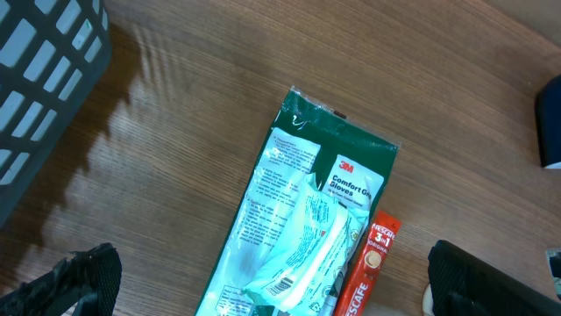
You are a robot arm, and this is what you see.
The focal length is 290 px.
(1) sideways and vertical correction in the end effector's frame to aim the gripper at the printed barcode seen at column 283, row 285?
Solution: It's 0.3 centimeters right and 13.0 centimeters down.
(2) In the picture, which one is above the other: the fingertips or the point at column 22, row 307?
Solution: In the picture, the fingertips are above the point at column 22, row 307.
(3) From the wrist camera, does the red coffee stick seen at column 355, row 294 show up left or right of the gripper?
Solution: Right, as far as I can tell.
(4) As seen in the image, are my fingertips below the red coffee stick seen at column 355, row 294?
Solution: No.
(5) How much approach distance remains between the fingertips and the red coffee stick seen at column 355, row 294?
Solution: 12.5 centimeters.
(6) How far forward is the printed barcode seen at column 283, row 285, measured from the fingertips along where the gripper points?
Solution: 9.8 centimeters.
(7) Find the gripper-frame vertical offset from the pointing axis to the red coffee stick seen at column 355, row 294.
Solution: Move the gripper 17.6 centimeters down.
